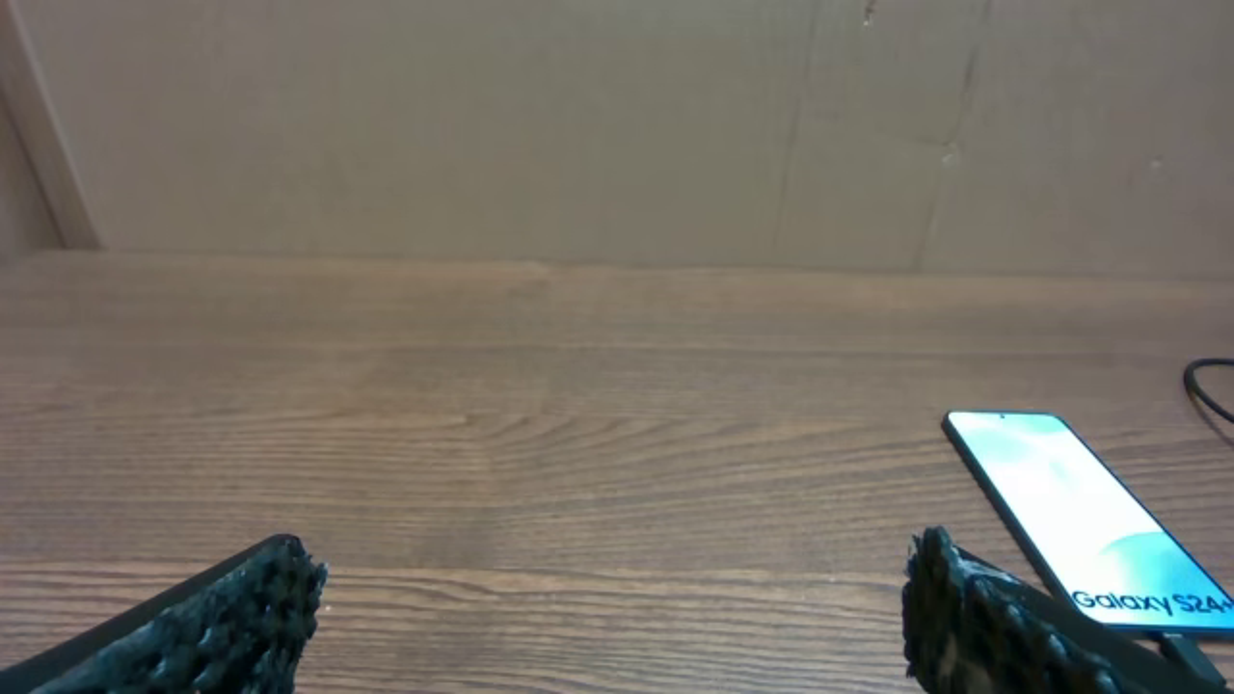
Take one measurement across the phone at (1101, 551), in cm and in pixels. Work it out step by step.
Actual size ≈ 15.6 cm
Endpoints: (969, 411), (1178, 633)
Size in pixels = √((1178 - 969)² + (633 - 411)²) = 305 px
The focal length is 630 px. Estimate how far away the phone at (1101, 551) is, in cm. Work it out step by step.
Depth = focal length × actual size / size in pixels = 630 × 15.6 / 305 = 32.2 cm
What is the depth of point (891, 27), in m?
0.526
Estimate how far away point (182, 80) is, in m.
0.552
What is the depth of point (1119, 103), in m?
0.552
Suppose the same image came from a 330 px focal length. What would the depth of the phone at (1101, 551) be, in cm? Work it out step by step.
Depth = focal length × actual size / size in pixels = 330 × 15.6 / 305 = 16.9 cm
